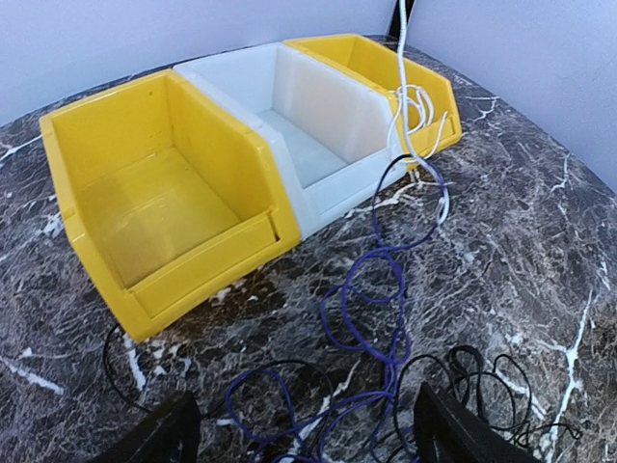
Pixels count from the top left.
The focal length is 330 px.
What is the lateral distance, with direction, from the gripper tips to the yellow bin @ (172,197) (m)? A rough figure will do.
Left by 0.11 meters
how much do i slide the jaws over and up or down so they're lined up on the white bin @ (322,121)
Measure in m. A rough figure will do.
Right by 0.02 meters, up by 0.06 meters
If the hand keeps moving straight where it points, how far until the fingertips are level with the white bin @ (322,121) (m)? A rough figure will do.
0.26 meters
Along the approach direction, how far is the yellow bin @ (172,197) past the fingertips (m)? A rough figure will do.
0.18 meters
What is the up/down distance the TCP must travel in the tool frame to align with the yellow bin @ (172,197) (m)? A rough figure will do.
Up by 0.01 meters
